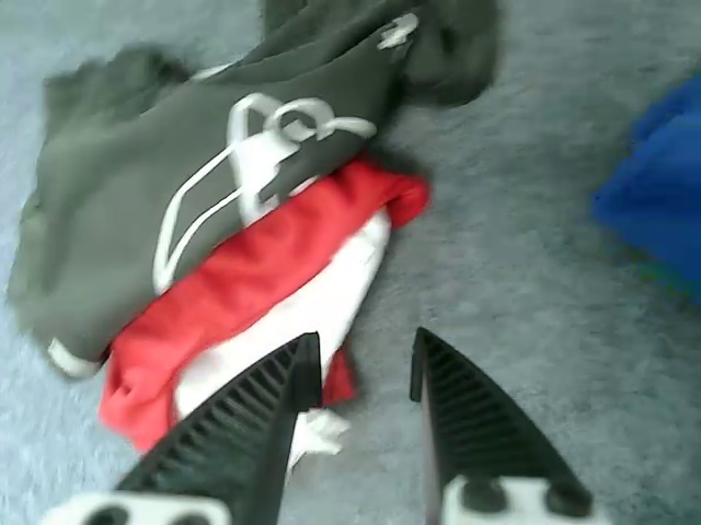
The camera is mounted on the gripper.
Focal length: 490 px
please estimate depth for point 194,424
Give it in cm. 9.5
Tell me how far it is between point 585,382 and point 362,201. Give it in cm. 15.2
the camera and point 585,382 less than 17 cm apart? (Y/N) N.
